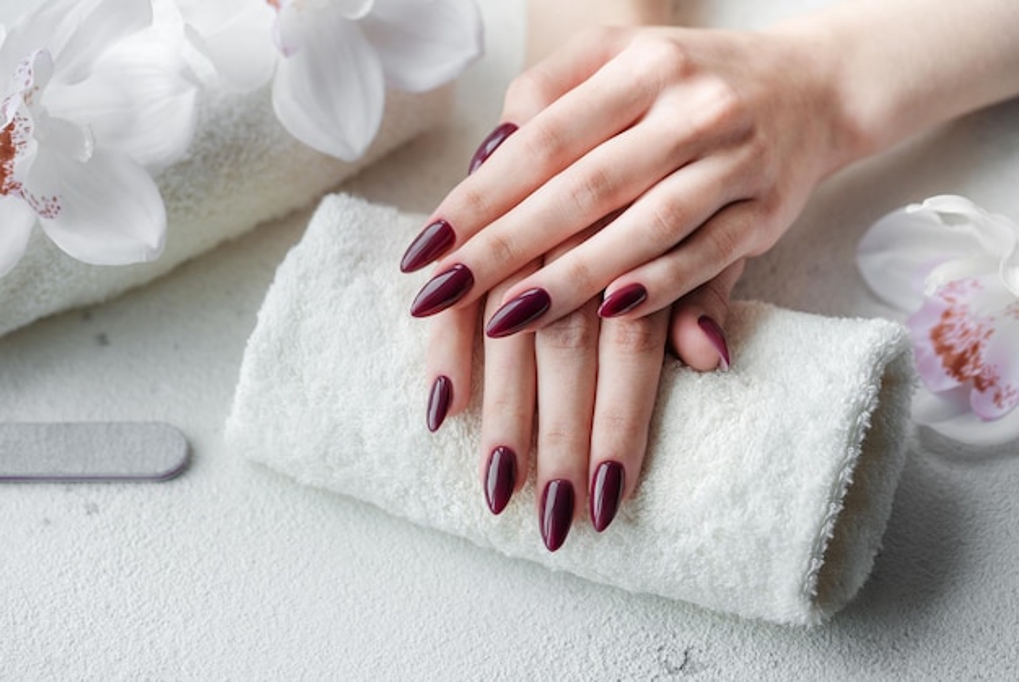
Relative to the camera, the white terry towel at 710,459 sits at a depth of 693 mm.
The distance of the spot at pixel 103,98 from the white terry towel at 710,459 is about 284 mm.
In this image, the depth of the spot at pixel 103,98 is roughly 747 mm.
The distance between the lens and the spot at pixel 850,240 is 847 mm.
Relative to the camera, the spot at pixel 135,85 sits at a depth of 752 mm.
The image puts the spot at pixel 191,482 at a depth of 779 mm.
